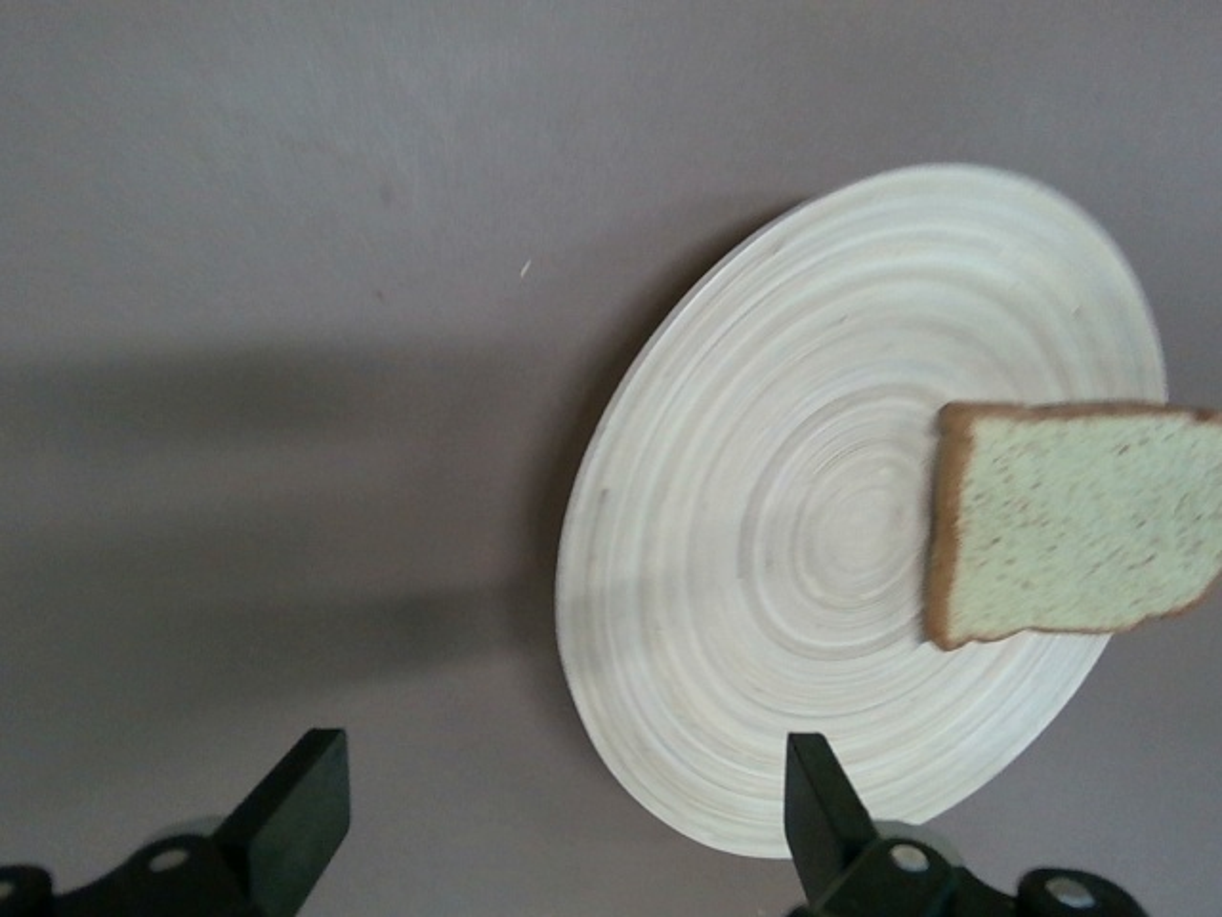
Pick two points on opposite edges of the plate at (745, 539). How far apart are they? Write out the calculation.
Real size: about 29.7 cm
Opposite edges: (767, 856), (936, 164)
Apparent size = sqrt((936 - 767)^2 + (856 - 164)^2) = 712 px
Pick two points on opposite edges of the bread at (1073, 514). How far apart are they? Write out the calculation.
Real size: about 10.8 cm
Opposite edges: (1073, 405), (1073, 631)
Apparent size = 631 - 405 = 226 px
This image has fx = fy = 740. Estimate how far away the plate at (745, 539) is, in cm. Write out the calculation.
Distance = focal length * real size / apparent size = 740 * 29.7 / 712 = 30.9 cm
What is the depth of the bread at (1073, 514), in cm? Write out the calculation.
Distance = focal length * real size / apparent size = 740 * 10.8 / 226 = 35.4 cm
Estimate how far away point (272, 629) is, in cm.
26.0
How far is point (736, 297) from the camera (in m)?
0.250
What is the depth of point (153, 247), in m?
0.218
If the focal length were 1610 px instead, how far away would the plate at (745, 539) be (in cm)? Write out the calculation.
Distance = focal length * real size / apparent size = 1610 * 29.7 / 712 = 67.2 cm
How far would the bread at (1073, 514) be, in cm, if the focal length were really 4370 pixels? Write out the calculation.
Distance = focal length * real size / apparent size = 4370 * 10.8 / 226 = 208.8 cm
